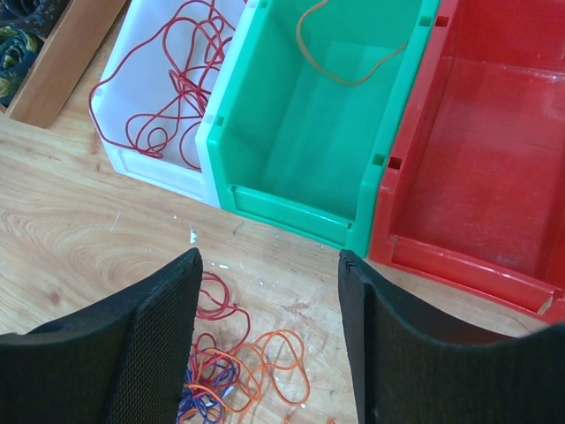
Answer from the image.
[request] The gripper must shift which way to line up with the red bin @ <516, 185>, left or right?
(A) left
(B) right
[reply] B
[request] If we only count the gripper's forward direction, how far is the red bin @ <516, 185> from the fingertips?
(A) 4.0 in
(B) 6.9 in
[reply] A
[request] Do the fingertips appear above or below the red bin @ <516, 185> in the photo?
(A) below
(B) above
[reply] A
